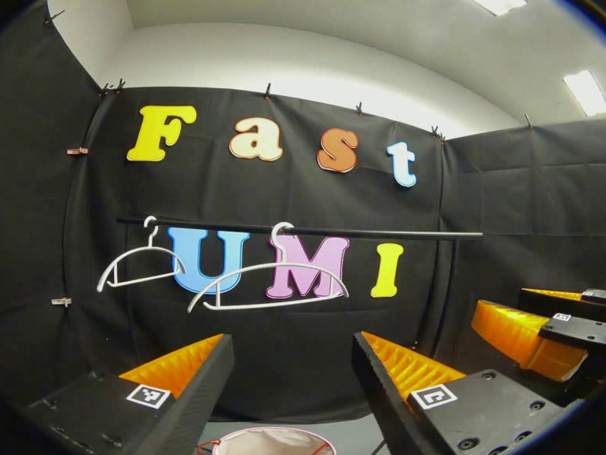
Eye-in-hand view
Query: whats closer to the camera point x=226, y=72 or the black rail located at x=302, y=231
Result: the black rail located at x=302, y=231
Query: What depth would a depth sensor at the camera report for point x=487, y=118? Roughly is fine.
Result: about 188 cm
Query: I want to know how far the black rail located at x=302, y=231 is from point x=110, y=197. Roughly is fine.
Result: about 91 cm
Query: Find the distance between point x=251, y=339 and point x=226, y=72. Roughly is fine.
Result: about 185 cm
Query: From where this photo was taken, how far away is point x=316, y=126? Roughly is fine.
Result: about 113 cm
Query: How far apart are point x=484, y=173 and point x=318, y=224 in real space, point to point? Roughly is fine.
Result: about 95 cm
